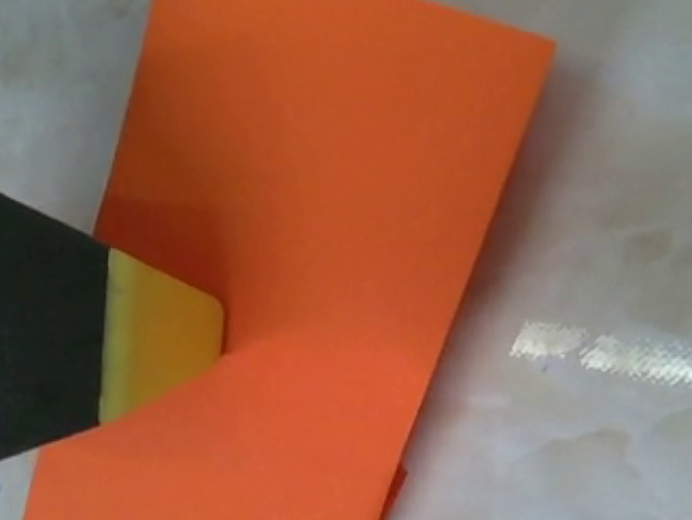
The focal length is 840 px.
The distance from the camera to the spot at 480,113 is 16.9 cm.
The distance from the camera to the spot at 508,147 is 16.7 cm.
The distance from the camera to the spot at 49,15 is 31.0 cm.
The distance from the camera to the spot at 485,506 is 18.0 cm.
